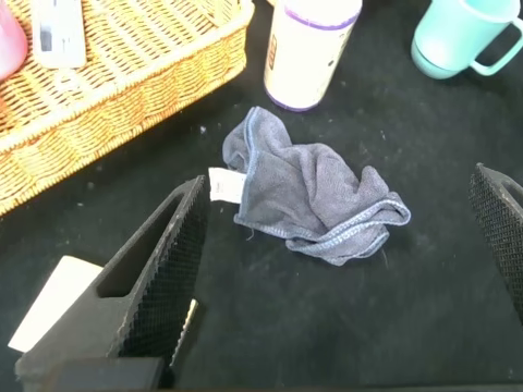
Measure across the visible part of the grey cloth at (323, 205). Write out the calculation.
True span ≈ 15.5 cm
Endpoints: (222, 151), (386, 239)
Apparent span = √((386 - 222)² + (239 - 151)²) = 186 px
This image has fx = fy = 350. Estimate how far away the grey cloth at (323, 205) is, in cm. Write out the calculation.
Distance = focal length · true span / apparent span = 350 · 15.5 / 186 = 29.2 cm
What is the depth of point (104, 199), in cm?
27.9
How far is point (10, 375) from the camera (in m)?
0.224
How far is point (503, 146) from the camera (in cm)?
39.7
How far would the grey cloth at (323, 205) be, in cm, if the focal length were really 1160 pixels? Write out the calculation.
Distance = focal length · true span / apparent span = 1160 · 15.5 / 186 = 96.7 cm
